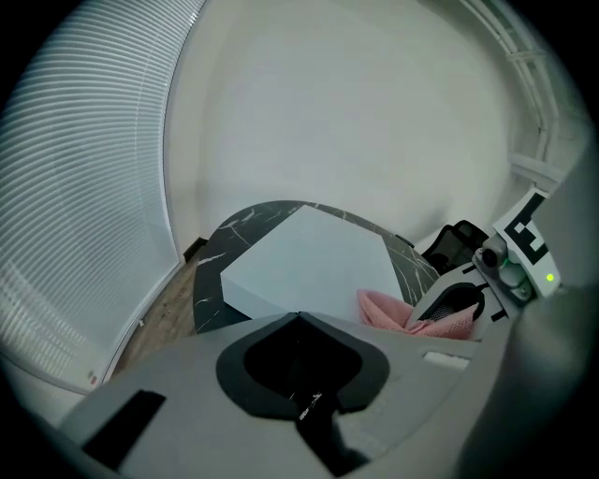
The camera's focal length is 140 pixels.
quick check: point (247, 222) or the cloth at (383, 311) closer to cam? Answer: the cloth at (383, 311)
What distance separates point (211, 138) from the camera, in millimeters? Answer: 713 millimeters
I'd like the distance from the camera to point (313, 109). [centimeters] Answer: 62 centimeters
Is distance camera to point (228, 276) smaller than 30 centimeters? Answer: yes
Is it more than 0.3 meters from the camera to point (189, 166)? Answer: yes
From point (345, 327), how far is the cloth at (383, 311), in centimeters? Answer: 10 centimeters
